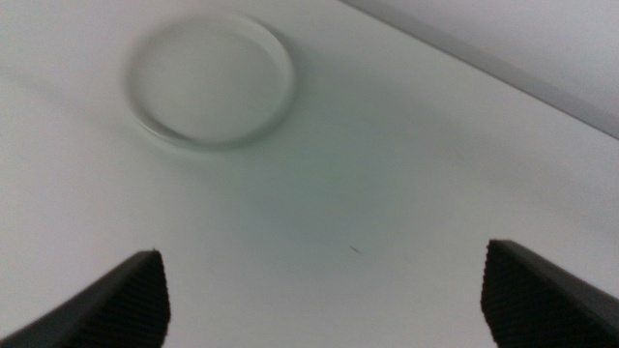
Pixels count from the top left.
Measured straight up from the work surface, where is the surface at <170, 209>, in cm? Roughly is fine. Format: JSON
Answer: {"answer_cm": 0}
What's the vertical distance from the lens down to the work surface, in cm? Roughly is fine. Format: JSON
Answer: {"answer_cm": 43}
